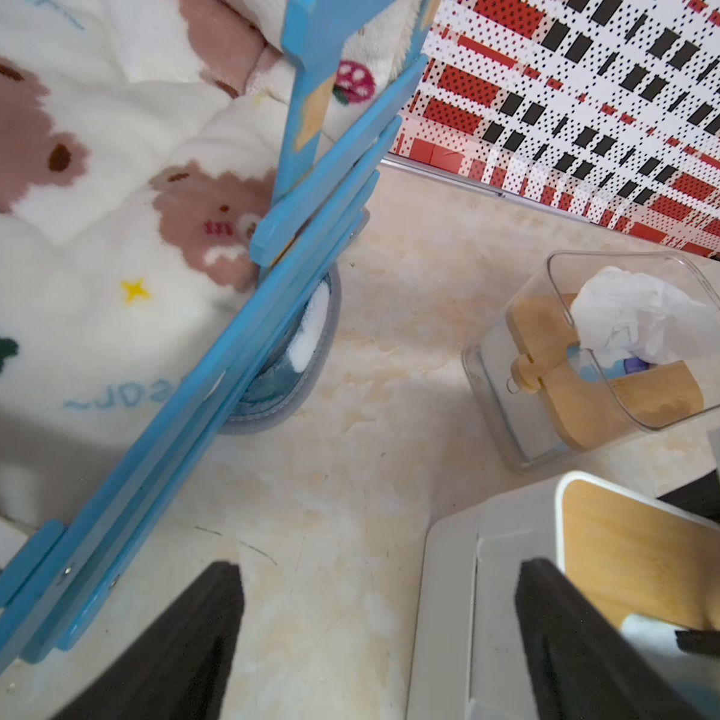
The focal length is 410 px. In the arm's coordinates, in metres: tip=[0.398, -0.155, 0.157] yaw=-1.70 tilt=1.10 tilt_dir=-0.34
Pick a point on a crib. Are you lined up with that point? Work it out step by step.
Crib: pixel (56, 568)
Where the gripper would land if it went straight down: (272, 616)
Offset right in the image ≈ -0.075 m
Offset up in the image ≈ 0.005 m
Image right, in the arm's axes = (cos(yaw), sin(yaw)) = (cos(-1.70), sin(-1.70)) = (-0.129, -0.992)
Image up, in the arm's axes = (-sin(yaw), cos(yaw)) = (0.992, -0.129)
Move = offset right × image right + offset up × image up = -0.075 × (-0.129, -0.992) + 0.005 × (0.992, -0.129) = (0.015, 0.074) m
Target = tip + move = (0.398, -0.155) + (0.015, 0.074) = (0.413, -0.081) m
Length of the move = √(0.015² + 0.074²) = 0.076 m
Lined up (within 0.02 m)? 0.076 ≥ 0.02, so no
